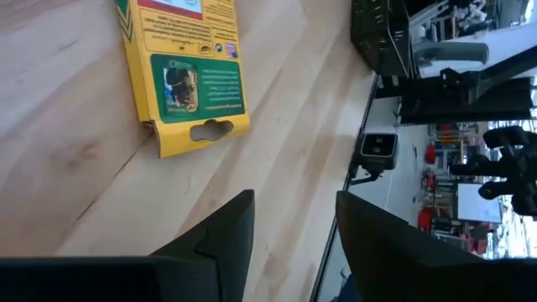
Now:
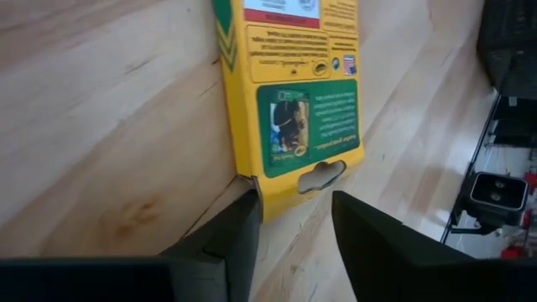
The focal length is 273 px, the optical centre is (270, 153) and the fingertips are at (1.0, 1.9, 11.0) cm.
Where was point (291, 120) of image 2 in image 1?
[182, 83]
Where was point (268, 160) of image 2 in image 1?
[164, 110]
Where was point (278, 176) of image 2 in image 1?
[173, 123]
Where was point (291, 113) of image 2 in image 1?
[182, 78]
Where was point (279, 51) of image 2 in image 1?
[169, 31]
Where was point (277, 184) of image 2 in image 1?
[172, 128]
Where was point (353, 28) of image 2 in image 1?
[232, 24]
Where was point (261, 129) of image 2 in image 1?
[156, 85]
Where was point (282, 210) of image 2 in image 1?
[180, 151]
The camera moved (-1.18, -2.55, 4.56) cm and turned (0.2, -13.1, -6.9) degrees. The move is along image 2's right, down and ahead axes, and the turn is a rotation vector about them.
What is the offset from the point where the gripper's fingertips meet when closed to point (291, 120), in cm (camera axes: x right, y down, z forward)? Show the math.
In image 1: (182, 83)
Lens distortion: small
Without the rotation = (182, 83) rotated by (-0.2, 13.1, 6.9) degrees = (256, 81)
Disparity in y = 81 − 120 = -39 px
Pixels from centre = 81 − 153 = -72 px
Depth = (focal length × move down − pixels from centre × move ahead) / disparity = (273 × (-2.55) − (-72) × 4.56) / (-39) = (-696.15 − (-328.32)) / (-39) = -367.83 / (-39) = 9.4 cm
Right of the camera = (x − centre x) × depth / focal length = (291 − 270) × 9.4 / 273 = 0.7 cm
Down from the camera = (y − centre y) × depth / focal length = (120 − 153) × 9.4 / 273 = -1.1 cm
Offset = (right, down, depth) − fingertips = (0.7, -1.1, 9.4) − (1.0, 1.9, 11.0) = (-0.3, -3.0, -1.6) cm
Is that point where the fingertips would close? no
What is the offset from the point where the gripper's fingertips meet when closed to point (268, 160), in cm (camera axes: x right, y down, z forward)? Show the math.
In image 1: (164, 110)
Lens distortion: small
Without the rotation = (164, 110) rotated by (-0.2, 13.1, 6.9) degrees = (236, 105)
Disparity in y = 105 − 160 = -55 px
Pixels from centre = 105 − 153 = -48 px
Depth = (focal length × move down − pixels from centre × move ahead) / disparity = (273 × (-2.55) − (-48) × 4.56) / (-55) = (-696.15 − (-218.88)) / (-55) = -477.27 / (-55) = 8.7 cm
Right of the camera = (x − centre x) × depth / focal length = (268 − 270) × 8.7 / 273 = -0.1 cm
Down from the camera = (y − centre y) × depth / focal length = (160 − 153) × 8.7 / 273 = 0.2 cm
Offset = (right, down, depth) − fingertips = (-0.1, 0.2, 8.7) − (1.0, 1.9, 11.0) = (-1.1, -1.7, -2.3) cm
Is that point where the fingertips would close? no
